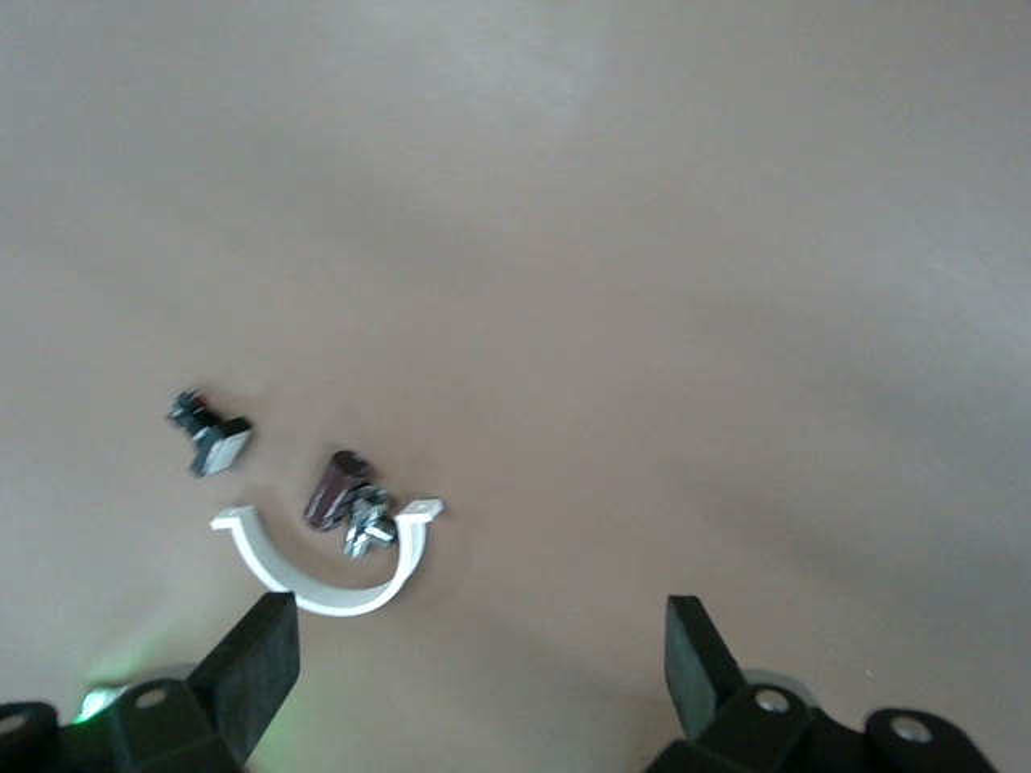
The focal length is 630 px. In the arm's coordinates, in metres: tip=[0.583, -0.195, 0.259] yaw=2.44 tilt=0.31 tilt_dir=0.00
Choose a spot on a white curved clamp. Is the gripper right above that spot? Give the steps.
White curved clamp: at (316, 596)
Where the gripper would land: (599, 375)
Offset right in the image ≈ -0.231 m
Offset up in the image ≈ -0.198 m
Image right, in the arm's axes = (cos(yaw), sin(yaw)) = (cos(2.44), sin(2.44)) = (-0.764, 0.645)
Image up, in the arm's axes = (-sin(yaw), cos(yaw)) = (-0.645, -0.764)
Move = offset right × image right + offset up × image up = -0.231 × (-0.764, 0.645) + (-0.198) × (-0.645, -0.764) = (0.304, 0.002) m
New position = tip + move = (0.583, -0.195) + (0.304, 0.002) = (0.887, -0.193) m
Length of the move = √(0.304² + 0.002²) = 0.304 m
Lined up (within 0.02 m)? 0.304 ≥ 0.02, so no
